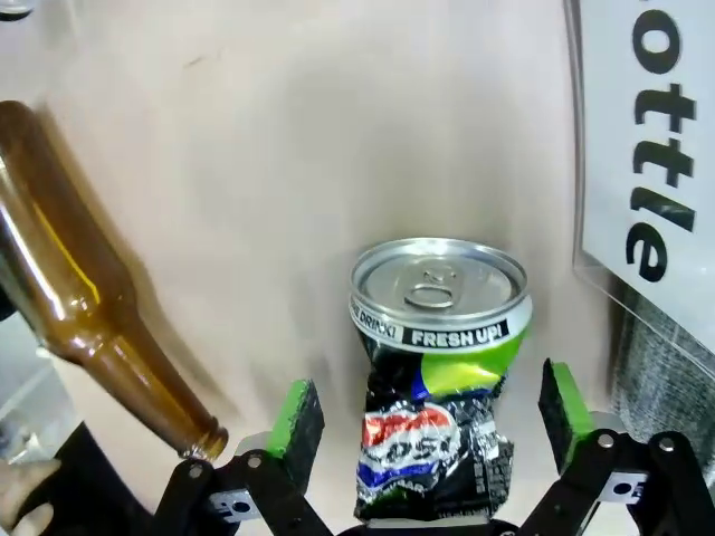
Suppose the brown bottle located at (63,274) moved straight down the image without any sideways drift. Would it end up in the left half of the frame? Answer in JSON.
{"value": "yes"}

Which side should I shove the brown bottle located at (63,274) from, left or right, so it slides out of the frame across the more distant side edge? Answer in JSON.
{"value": "left"}

